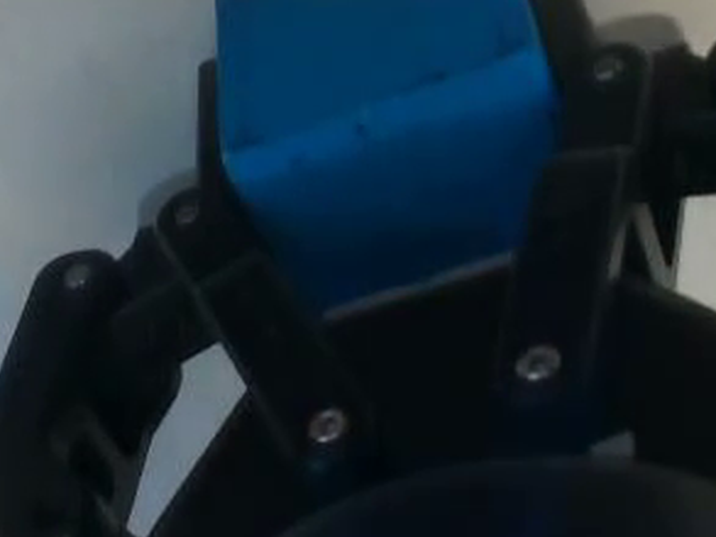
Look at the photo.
camera depth of the point at (705, 281): 34.9 centimetres
camera depth of the point at (8, 245): 33.5 centimetres
camera depth of the point at (45, 257): 33.9 centimetres
camera depth of the point at (184, 50): 29.6 centimetres
camera depth of the point at (86, 6): 28.8 centimetres
camera depth of the point at (360, 460): 13.8 centimetres
